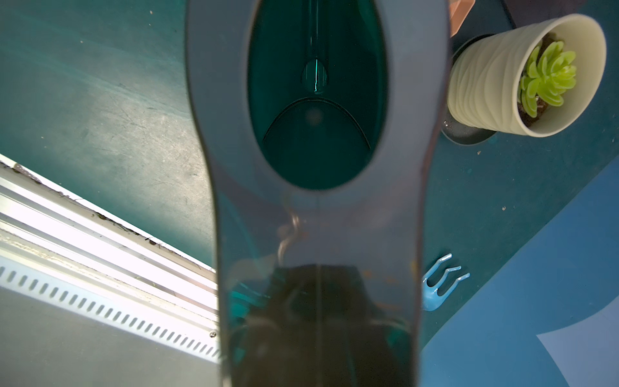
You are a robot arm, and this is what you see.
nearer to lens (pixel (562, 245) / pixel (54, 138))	pixel (54, 138)
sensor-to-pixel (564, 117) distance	236 mm
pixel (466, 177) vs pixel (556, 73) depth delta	145 mm
